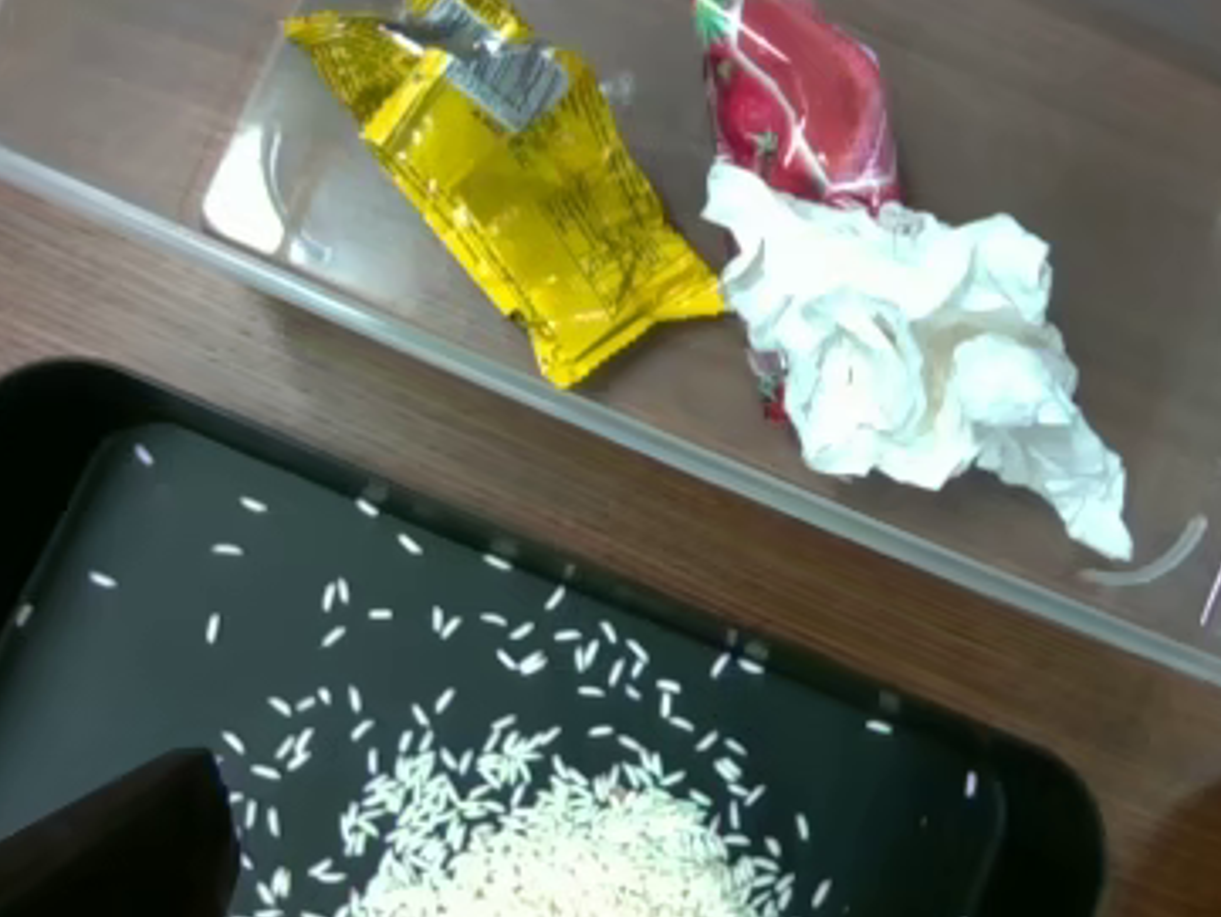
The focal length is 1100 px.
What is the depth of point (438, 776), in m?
0.269
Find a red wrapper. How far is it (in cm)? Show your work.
Pixel: (789, 72)
Endpoints: (711, 93), (874, 61)
Size in pixels = √((874 − 711)² + (93 − 61)²) = 166 px
True size ≈ 4.0 cm
Depth = focal length × true size / size in pixels = 1100 × 4.0 / 166 = 26.5 cm
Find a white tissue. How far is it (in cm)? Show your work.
Pixel: (894, 299)
Endpoints: (887, 476), (961, 227)
Size in pixels = √((961 − 887)² + (476 − 227)²) = 260 px
True size ≈ 6.2 cm
Depth = focal length × true size / size in pixels = 1100 × 6.2 / 260 = 26.2 cm
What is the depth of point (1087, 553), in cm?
29.7
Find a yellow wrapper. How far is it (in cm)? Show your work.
Pixel: (488, 130)
Endpoints: (405, 4), (640, 331)
Size in pixels = √((640 − 405)² + (331 − 4)²) = 403 px
True size ≈ 9.3 cm
Depth = focal length × true size / size in pixels = 1100 × 9.3 / 403 = 25.4 cm
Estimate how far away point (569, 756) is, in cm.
27.4
